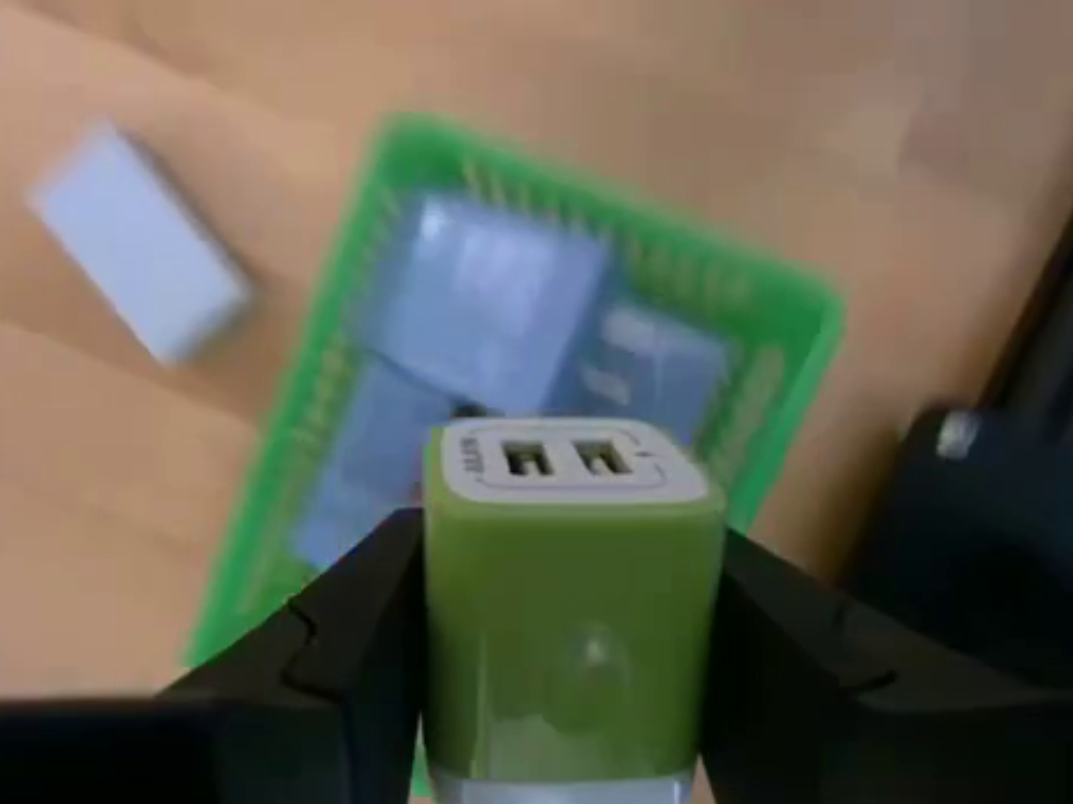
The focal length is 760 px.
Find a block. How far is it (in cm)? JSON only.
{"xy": [128, 230], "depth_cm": 21.8}
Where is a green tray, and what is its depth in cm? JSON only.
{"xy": [742, 293], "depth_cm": 17.8}
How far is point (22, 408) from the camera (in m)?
0.24
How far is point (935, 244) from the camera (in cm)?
21.8
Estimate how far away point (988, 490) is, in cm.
20.1
